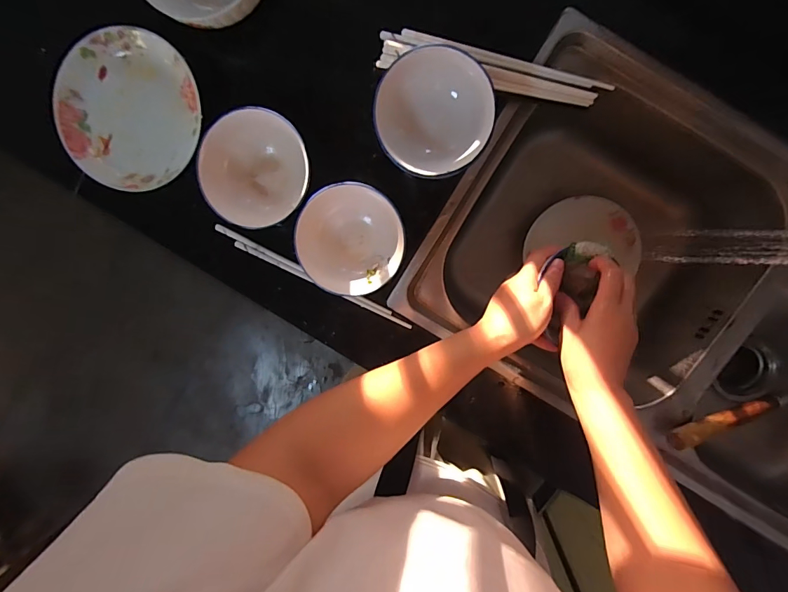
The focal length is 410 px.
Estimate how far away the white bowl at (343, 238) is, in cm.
48.8
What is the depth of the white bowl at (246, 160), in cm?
47.7
